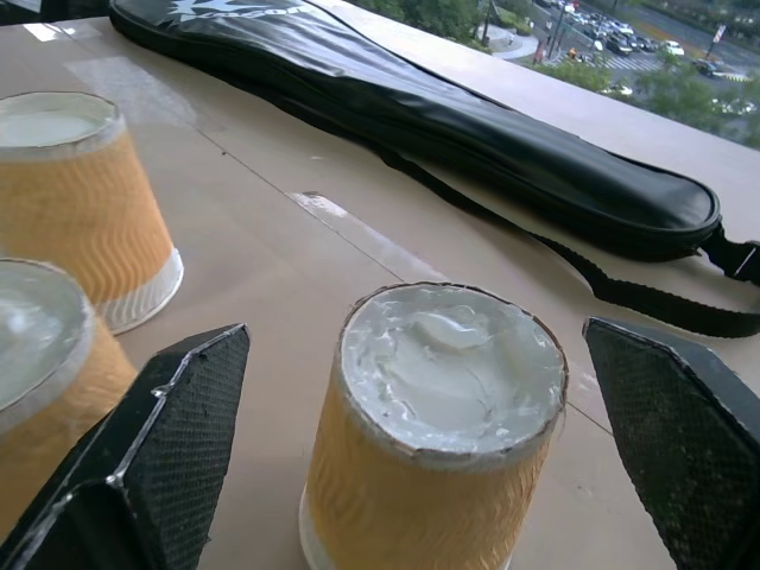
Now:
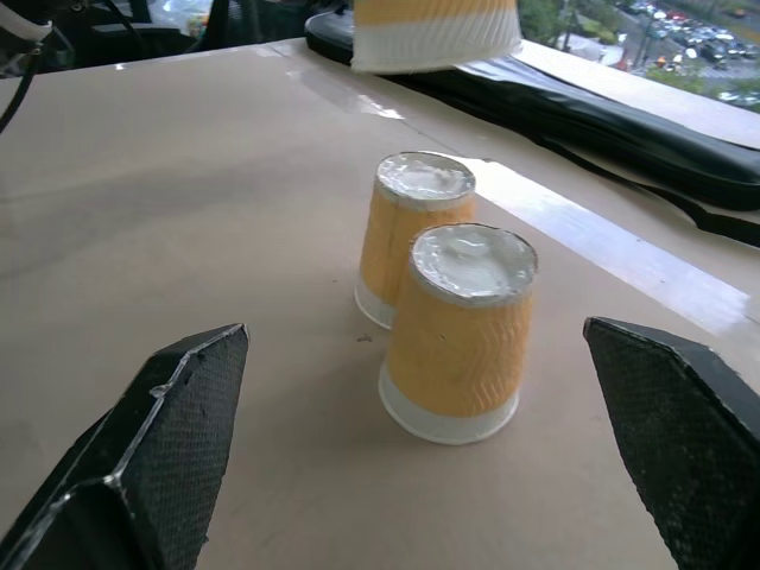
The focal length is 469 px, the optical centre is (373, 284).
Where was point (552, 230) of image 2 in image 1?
hidden
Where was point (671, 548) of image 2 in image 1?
on the gripper
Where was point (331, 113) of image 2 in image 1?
hidden
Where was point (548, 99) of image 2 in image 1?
[398, 103]
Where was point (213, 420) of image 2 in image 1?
on the gripper
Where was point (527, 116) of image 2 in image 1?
[375, 127]
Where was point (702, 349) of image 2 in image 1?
on the gripper
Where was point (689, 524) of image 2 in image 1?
on the gripper
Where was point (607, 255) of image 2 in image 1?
hidden
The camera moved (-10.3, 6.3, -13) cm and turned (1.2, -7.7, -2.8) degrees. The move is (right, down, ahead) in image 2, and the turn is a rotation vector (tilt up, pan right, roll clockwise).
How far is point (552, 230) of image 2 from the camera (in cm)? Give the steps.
In image 1: hidden, so can't triangulate
Estimated depth: about 35.3 cm
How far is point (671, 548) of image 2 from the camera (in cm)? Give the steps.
In image 1: it moves with the camera, so can't triangulate
Estimated depth: about 7.2 cm
